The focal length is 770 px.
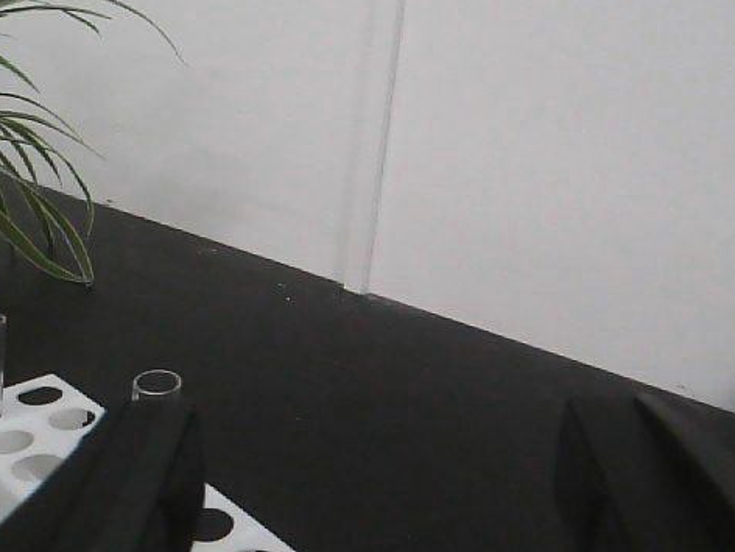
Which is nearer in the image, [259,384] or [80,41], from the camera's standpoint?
[259,384]

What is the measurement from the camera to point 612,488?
93 millimetres

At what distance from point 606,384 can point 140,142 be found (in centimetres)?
65.7

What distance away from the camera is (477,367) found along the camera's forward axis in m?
0.745

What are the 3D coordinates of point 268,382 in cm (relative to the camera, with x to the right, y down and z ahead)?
(-8.5, 9.2, 66.8)

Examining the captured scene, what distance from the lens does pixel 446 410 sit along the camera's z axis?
661 mm

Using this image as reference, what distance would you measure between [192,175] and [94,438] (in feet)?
3.002

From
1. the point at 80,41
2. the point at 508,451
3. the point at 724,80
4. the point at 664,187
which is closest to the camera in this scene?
the point at 508,451

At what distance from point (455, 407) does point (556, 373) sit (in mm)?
142

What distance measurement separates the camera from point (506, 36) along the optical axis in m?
0.742

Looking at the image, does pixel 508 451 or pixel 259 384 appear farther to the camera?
pixel 259 384

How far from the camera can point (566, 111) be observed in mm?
732

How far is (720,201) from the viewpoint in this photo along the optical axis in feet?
2.248

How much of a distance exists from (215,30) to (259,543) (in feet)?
2.333

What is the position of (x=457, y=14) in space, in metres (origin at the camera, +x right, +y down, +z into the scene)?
(0.090, -0.263, 0.761)

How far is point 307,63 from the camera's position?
857 mm

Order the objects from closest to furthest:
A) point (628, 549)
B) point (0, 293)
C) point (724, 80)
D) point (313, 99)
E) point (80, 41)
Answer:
point (628, 549)
point (724, 80)
point (0, 293)
point (313, 99)
point (80, 41)

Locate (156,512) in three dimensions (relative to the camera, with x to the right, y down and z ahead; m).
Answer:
(-0.024, 0.027, 0.089)

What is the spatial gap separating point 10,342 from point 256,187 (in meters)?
0.351

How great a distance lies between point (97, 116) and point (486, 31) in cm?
56.2

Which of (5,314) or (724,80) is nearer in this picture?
(724,80)

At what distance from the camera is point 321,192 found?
2.931 ft

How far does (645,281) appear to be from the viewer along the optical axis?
73.5cm
